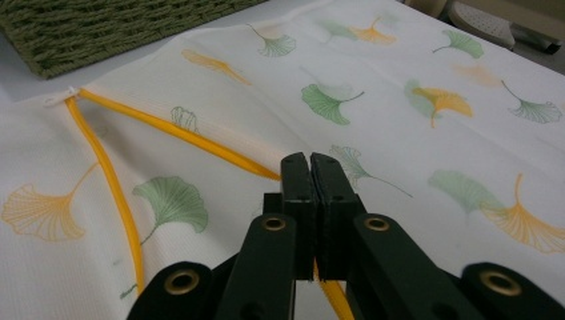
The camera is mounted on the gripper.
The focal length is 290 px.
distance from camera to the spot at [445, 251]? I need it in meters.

approximately 0.175 m

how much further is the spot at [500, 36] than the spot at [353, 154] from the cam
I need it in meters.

approximately 1.186 m

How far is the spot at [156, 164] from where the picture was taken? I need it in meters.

approximately 0.196 m

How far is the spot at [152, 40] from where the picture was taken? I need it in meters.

approximately 0.286 m

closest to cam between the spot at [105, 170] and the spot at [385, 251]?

the spot at [385, 251]

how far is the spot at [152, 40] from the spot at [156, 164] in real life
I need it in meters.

approximately 0.157 m

